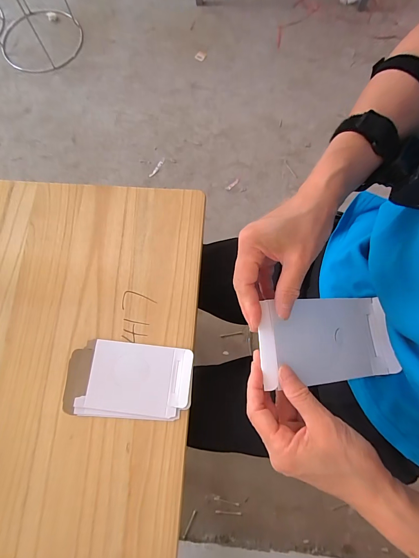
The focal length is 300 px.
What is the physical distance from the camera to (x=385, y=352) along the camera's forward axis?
336mm

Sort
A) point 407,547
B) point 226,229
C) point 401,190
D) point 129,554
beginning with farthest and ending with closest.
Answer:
point 226,229 → point 129,554 → point 401,190 → point 407,547

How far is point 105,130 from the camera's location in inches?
43.51

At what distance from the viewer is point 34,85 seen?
1154 millimetres

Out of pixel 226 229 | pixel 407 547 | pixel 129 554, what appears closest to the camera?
pixel 407 547

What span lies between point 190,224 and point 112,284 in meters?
0.163

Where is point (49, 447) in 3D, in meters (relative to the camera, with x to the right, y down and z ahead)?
(-0.231, 0.244, 0.436)

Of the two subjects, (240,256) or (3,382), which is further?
(3,382)

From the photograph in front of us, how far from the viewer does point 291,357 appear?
0.293 metres

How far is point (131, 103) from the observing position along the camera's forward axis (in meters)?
1.135

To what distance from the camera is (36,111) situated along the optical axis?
1.141 meters

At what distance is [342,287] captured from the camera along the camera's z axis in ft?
1.212

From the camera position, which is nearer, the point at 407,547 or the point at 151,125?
the point at 407,547

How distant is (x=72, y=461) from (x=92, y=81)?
1.277 m

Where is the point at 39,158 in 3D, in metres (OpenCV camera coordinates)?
(-0.617, -0.437, 1.091)

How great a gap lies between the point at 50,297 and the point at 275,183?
0.860 metres

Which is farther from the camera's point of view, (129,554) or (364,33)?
(364,33)

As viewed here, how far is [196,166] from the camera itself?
106.3 centimetres

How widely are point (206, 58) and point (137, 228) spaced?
1008mm

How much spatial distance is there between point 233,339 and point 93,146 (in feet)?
2.791

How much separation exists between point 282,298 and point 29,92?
136.6 centimetres

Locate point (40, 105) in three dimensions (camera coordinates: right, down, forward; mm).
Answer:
(-648, -662, 1150)

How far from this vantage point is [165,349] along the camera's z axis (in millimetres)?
463
